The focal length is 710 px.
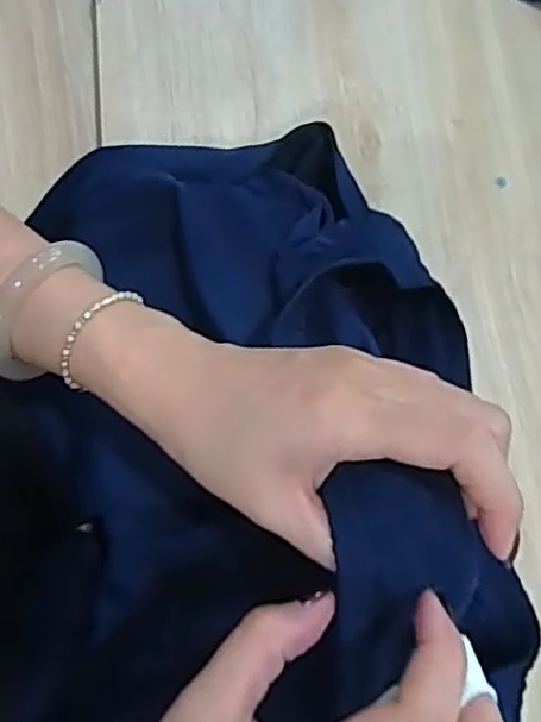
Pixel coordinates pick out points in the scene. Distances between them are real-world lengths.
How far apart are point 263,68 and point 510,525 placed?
1.239ft

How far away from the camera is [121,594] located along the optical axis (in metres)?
0.434

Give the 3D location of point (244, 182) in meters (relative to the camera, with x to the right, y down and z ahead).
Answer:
(-0.018, -0.120, 0.457)

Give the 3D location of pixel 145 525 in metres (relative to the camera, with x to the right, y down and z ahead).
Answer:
(-0.078, 0.095, 0.442)

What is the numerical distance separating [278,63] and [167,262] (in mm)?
190

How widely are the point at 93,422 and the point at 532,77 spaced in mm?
403

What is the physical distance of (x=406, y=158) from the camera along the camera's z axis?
505 millimetres

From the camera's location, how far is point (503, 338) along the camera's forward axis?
499 millimetres

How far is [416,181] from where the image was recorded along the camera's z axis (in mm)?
505

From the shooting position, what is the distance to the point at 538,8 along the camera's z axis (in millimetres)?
533

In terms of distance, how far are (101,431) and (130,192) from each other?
152 millimetres

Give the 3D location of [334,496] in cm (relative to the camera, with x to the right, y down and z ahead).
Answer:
(2.2, 4.7, 27.1)

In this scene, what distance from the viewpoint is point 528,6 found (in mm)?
532

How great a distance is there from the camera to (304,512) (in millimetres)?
262

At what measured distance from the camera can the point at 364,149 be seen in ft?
1.644

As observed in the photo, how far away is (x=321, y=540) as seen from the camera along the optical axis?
26.3 centimetres

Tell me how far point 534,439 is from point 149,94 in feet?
1.146

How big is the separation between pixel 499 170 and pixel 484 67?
0.081m
